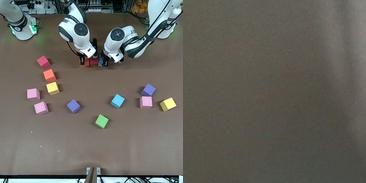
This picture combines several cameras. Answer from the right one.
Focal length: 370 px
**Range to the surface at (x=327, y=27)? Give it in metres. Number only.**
0.146

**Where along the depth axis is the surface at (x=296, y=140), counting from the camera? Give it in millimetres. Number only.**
158

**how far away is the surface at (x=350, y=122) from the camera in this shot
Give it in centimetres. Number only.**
15.0

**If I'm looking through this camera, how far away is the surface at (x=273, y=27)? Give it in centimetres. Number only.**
15.2

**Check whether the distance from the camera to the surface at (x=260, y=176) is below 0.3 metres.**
yes

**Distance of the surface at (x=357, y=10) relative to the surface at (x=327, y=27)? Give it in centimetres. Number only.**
1.3

